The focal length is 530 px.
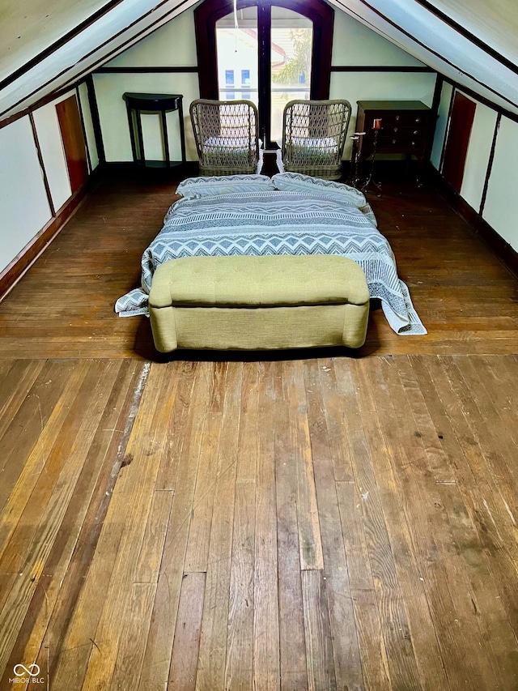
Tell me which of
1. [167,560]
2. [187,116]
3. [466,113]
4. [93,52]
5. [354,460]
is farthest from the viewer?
[187,116]

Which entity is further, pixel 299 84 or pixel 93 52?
pixel 299 84

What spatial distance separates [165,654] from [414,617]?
80 centimetres

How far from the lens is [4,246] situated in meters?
3.49

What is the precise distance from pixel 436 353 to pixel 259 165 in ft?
8.82

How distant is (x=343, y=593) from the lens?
69.7 inches

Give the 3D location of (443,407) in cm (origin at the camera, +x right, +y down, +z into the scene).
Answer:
(89, 30, 252)

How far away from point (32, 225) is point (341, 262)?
246cm

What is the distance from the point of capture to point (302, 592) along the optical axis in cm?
177

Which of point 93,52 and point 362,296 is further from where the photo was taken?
point 93,52

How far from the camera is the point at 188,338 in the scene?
275 cm

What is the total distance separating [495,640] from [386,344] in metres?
1.62

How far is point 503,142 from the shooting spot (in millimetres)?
3922

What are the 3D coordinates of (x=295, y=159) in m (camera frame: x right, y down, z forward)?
(0.31, -1.61, 4.57)

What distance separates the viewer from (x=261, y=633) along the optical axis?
166 centimetres

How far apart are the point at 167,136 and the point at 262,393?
3.73 meters

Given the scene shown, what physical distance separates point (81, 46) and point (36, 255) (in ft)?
5.13

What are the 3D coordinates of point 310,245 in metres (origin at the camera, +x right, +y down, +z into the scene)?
(0.30, -0.59, 3.07)

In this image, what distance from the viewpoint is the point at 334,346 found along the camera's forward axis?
9.30 feet

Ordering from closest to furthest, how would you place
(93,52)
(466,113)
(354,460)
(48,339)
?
1. (354,460)
2. (48,339)
3. (93,52)
4. (466,113)

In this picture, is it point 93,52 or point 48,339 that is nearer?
point 48,339

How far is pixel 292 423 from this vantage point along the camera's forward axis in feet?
8.02

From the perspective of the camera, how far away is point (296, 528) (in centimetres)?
198
